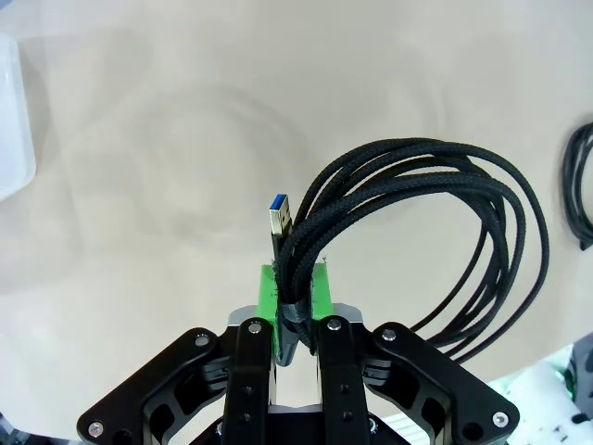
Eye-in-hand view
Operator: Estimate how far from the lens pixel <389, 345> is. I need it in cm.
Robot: Roughly 10.2 centimeters
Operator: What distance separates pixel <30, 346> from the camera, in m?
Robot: Roughly 0.321 meters
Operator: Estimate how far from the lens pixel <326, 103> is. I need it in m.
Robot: Roughly 0.262 meters
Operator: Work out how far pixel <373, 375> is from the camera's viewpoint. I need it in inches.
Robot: Roughly 4.2 inches
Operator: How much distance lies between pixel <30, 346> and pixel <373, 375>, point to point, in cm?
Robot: Roughly 44.6 centimeters
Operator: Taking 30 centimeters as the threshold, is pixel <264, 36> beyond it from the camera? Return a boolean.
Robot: False
